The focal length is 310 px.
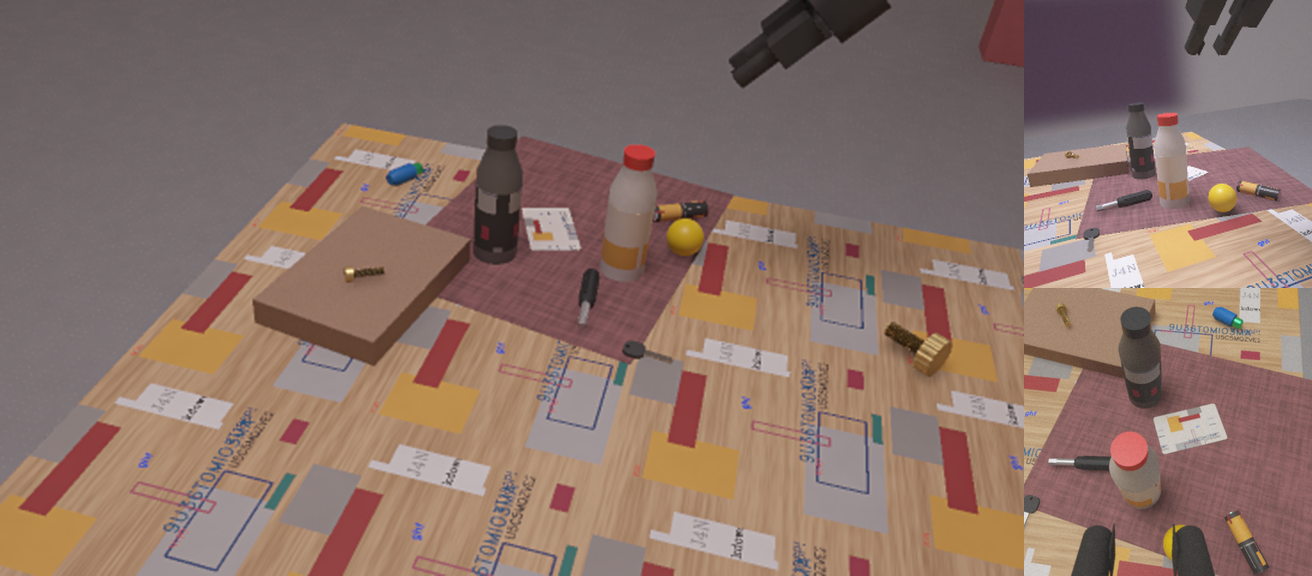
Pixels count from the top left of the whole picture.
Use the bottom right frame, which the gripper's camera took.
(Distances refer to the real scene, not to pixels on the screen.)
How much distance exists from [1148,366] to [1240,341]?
193mm

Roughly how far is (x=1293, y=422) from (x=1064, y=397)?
0.312 metres

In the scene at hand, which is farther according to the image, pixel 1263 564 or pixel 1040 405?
pixel 1040 405

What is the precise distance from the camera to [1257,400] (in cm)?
42.8

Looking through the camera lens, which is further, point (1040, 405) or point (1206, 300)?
point (1206, 300)

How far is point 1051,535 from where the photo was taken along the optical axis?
35.5 centimetres

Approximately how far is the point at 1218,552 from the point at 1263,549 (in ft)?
0.164

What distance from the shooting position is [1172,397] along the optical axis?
0.430 meters

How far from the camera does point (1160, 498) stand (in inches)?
14.67

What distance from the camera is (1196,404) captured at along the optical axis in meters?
0.425

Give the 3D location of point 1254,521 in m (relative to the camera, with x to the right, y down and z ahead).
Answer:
(0.099, 0.103, 0.362)

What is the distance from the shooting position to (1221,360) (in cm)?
45.5

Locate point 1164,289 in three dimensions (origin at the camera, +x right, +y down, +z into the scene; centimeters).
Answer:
(-0.7, -23.7, 51.5)

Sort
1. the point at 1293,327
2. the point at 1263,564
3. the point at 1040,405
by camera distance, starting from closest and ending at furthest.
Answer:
the point at 1263,564
the point at 1040,405
the point at 1293,327

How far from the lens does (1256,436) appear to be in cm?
40.6

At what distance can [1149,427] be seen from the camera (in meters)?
0.411

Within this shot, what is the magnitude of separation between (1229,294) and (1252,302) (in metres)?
0.040
